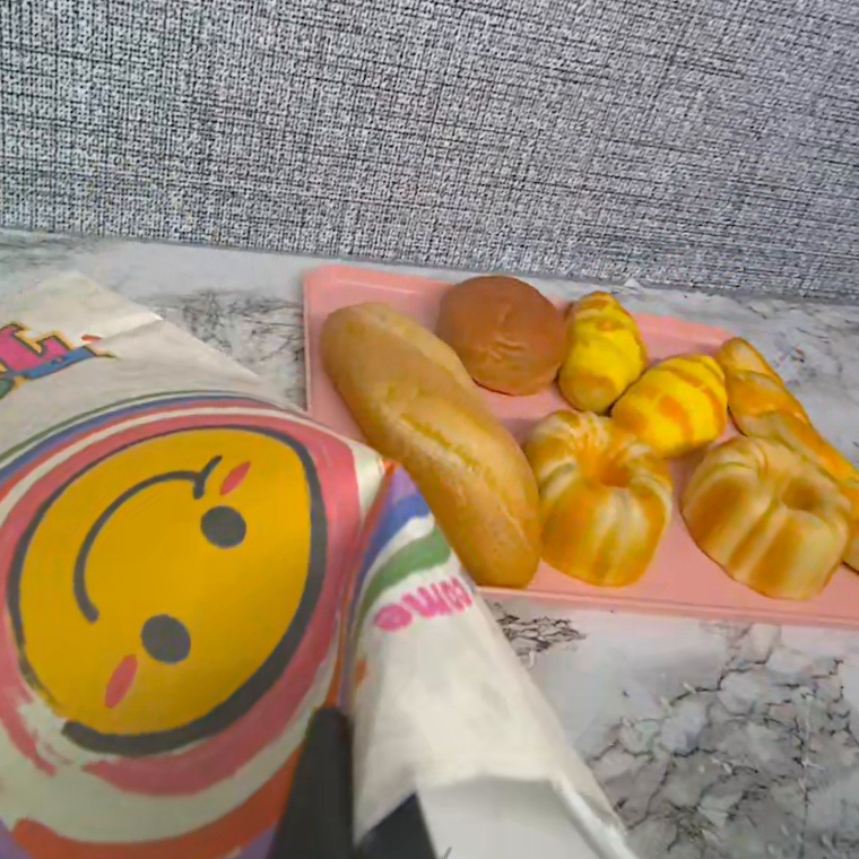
What's the actual width across the yellow pastry @ (601, 475)? Use cm. No need to be exact. Tell me briefly. -> Approximately 7 cm.
What's the camera's distance to the pink tray? Use cm. No need to be exact. Tell me briefly. -> Close to 43 cm.
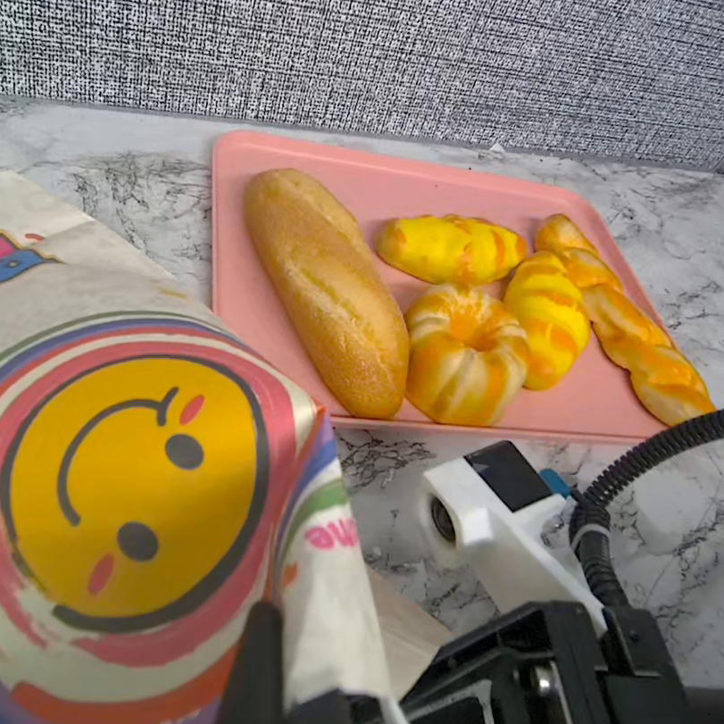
What's the camera's distance to the pink tray? Use cm. No need to be exact. Tell me briefly. -> Close to 43 cm.
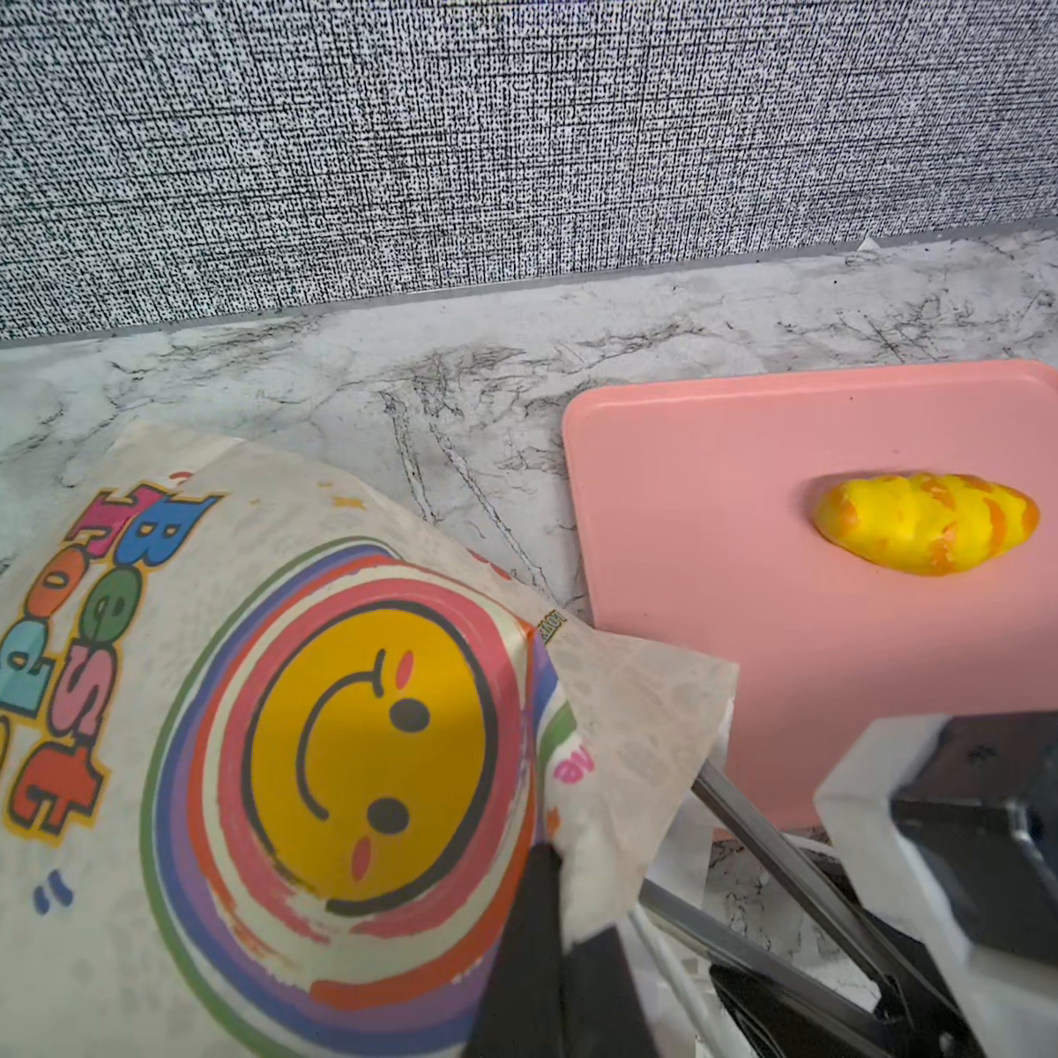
What's the camera's distance to the small yellow loaf? Use cm. No need to be exact. Tell me briefly. -> Close to 33 cm.
